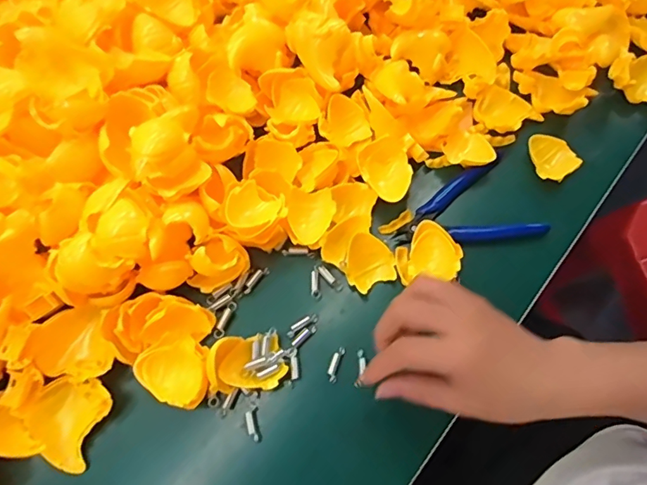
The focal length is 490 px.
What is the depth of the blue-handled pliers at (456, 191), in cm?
40.5
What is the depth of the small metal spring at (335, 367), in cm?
36.0
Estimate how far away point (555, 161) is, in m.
0.42
